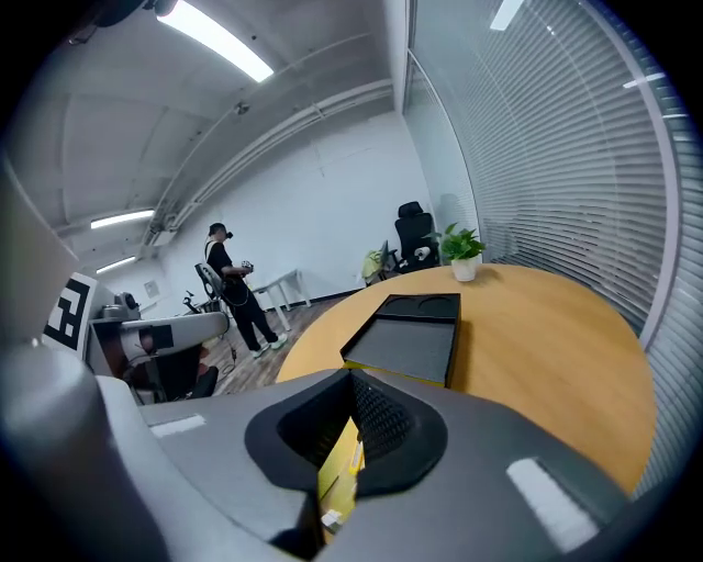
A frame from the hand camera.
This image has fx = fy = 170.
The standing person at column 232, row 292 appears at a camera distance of 1.57 meters.
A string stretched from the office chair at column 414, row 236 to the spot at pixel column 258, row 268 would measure 2.89 meters.
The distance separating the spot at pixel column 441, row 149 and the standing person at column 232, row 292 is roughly 2.43 meters.
